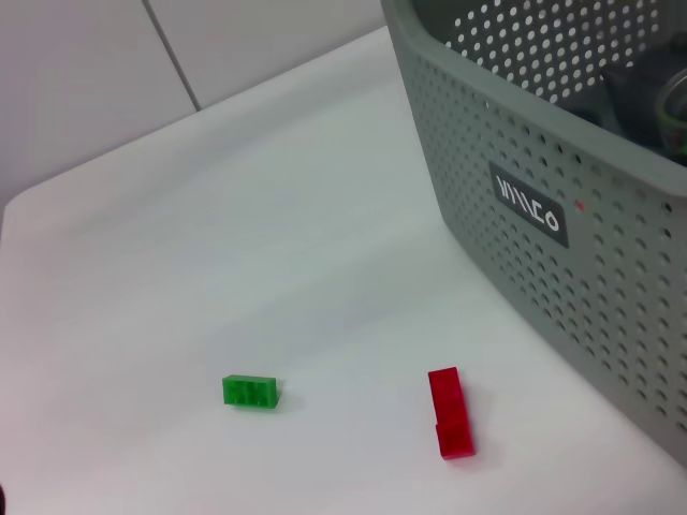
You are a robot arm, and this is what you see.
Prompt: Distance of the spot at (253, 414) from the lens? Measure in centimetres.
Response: 38.0

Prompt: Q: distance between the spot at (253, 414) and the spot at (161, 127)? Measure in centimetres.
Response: 46.1

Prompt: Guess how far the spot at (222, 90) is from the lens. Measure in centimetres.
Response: 74.1

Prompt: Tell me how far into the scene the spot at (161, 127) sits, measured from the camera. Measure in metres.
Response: 0.739

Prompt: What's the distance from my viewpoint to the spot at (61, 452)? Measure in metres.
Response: 0.404

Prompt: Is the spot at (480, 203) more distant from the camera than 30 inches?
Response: no

